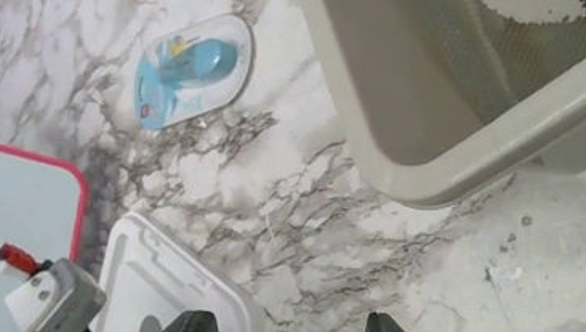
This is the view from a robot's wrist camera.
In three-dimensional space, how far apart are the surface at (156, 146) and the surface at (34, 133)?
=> 27.5 centimeters
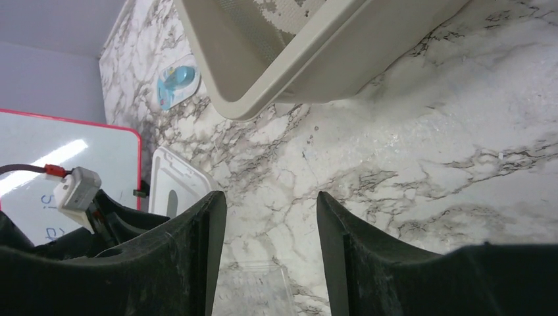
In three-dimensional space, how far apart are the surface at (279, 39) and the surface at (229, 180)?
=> 24.7 centimeters
